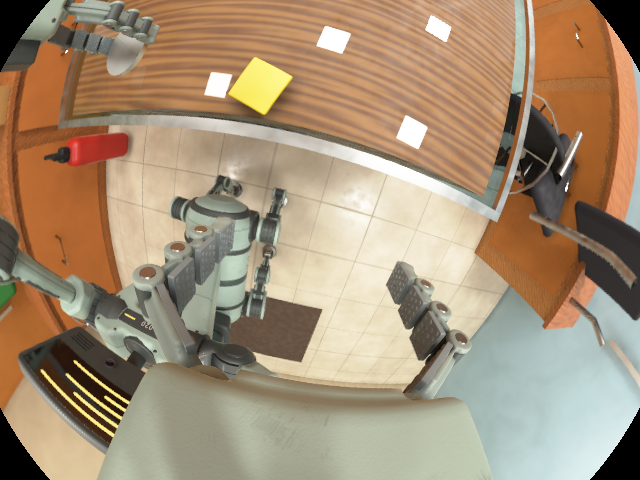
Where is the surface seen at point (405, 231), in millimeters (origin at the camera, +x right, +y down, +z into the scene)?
(544, -54, 1314)

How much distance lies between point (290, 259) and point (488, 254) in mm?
1401

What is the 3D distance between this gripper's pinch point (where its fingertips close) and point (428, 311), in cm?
8.2

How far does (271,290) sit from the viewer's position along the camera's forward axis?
4.926 ft

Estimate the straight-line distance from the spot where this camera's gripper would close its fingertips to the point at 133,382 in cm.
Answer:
38.2

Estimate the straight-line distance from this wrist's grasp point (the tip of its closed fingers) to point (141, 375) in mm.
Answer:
389

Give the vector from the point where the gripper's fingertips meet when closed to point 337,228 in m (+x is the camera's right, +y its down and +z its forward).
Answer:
(0.109, -0.079, 1.158)

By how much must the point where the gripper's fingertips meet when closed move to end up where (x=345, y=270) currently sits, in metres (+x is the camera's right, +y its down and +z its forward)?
(0.172, 0.192, 1.280)

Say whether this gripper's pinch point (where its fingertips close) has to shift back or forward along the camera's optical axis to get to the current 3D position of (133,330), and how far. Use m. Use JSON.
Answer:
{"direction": "forward", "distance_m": 0.163}

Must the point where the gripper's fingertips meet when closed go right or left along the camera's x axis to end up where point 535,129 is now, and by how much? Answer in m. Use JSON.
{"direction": "right", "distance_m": 0.928}

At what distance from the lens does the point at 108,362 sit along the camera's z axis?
0.201 m

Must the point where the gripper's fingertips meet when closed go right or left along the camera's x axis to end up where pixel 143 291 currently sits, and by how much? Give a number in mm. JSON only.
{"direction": "left", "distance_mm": 66}

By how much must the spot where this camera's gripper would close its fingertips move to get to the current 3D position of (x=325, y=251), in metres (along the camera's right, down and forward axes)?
(0.038, 0.062, 1.222)

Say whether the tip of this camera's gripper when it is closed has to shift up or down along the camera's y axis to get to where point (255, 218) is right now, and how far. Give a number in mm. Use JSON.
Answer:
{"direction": "up", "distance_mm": 84}

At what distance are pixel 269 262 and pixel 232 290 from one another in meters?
0.517

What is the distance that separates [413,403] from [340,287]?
1482mm

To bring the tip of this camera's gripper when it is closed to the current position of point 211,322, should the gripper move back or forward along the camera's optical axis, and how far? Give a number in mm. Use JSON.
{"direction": "forward", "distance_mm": 321}

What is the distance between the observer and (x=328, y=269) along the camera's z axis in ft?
4.679

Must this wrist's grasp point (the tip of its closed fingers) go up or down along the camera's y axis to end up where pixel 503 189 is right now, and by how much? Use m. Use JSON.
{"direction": "up", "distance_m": 0.130}

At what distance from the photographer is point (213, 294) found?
1.691ft
